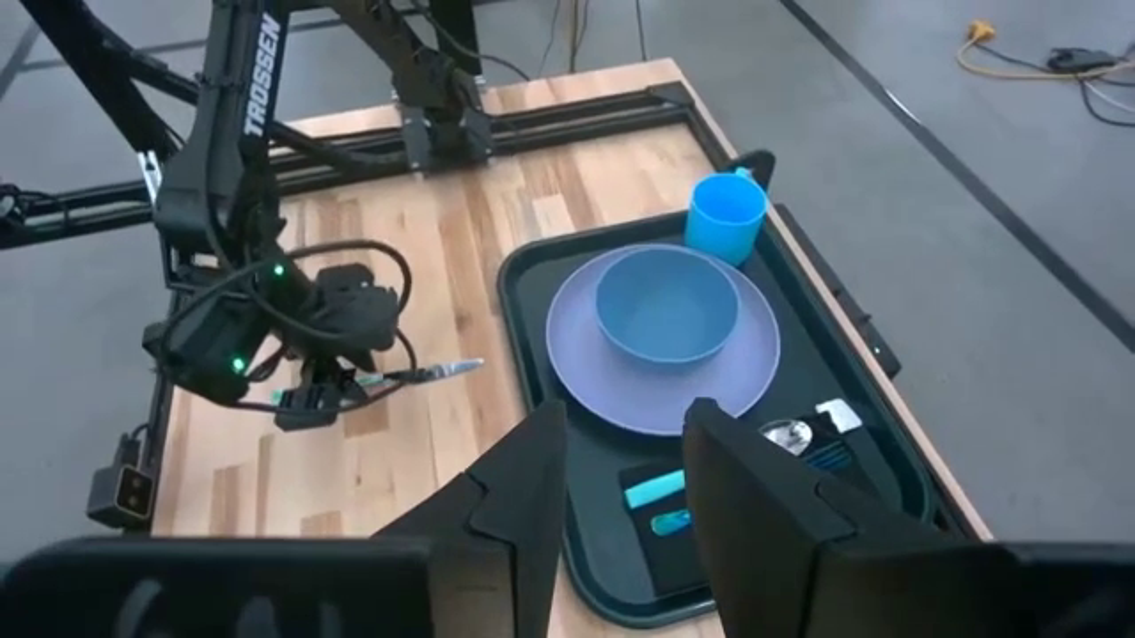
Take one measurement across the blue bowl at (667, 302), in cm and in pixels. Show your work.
Actual span ≈ 14.7 cm
Edges: (596, 303), (738, 303)
Apparent span = 738 - 596 = 142 px
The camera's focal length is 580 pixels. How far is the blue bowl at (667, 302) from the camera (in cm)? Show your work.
Distance from the camera = focal length * actual span / apparent span = 580 * 14.7 / 142 = 60.0 cm
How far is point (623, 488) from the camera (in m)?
0.56
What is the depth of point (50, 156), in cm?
226.0
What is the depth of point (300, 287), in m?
0.49
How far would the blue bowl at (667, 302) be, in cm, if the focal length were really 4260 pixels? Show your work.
Distance from the camera = focal length * actual span / apparent span = 4260 * 14.7 / 142 = 441.0 cm
